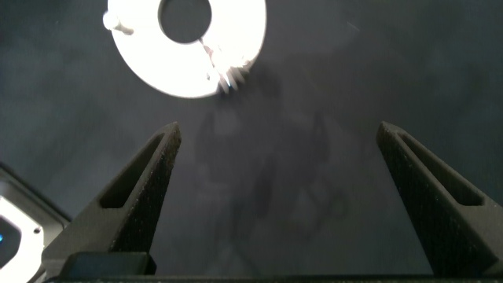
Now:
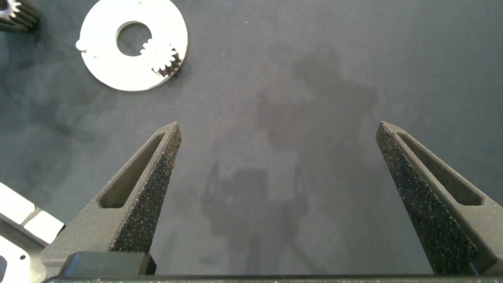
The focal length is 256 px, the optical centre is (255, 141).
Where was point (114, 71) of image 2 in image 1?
[152, 62]
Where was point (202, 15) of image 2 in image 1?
out of view
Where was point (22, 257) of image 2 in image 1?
[36, 231]
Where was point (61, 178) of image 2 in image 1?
[77, 176]
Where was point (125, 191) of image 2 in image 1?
on the gripper
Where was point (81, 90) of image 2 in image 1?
[105, 74]
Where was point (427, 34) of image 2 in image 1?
out of view
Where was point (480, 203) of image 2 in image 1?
on the gripper
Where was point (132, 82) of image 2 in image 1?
[175, 84]
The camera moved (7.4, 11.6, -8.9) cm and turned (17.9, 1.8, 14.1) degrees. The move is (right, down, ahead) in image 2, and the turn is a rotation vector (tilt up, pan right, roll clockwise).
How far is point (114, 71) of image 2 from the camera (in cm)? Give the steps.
Match in image 1: (152, 62)
Lens distortion: small
Corrected for the turn = (152, 62) rotated by (-17.9, -1.8, -14.1) degrees = (140, 171)
Disparity in y = 171 - 71 = 100 px
Pixels from centre = 171 - 141 = 30 px
Depth = (focal length * move down - pixels from centre * move ahead) / disparity = (256 * 11.6 - 30 * (-8.9)) / 100 = (2969.6 - (-267)) / 100 = 3236.6 / 100 = 32.4 cm
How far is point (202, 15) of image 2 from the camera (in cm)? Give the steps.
Match in image 1: out of view, so can't triangulate
Estimated depth ~ 34.3 cm
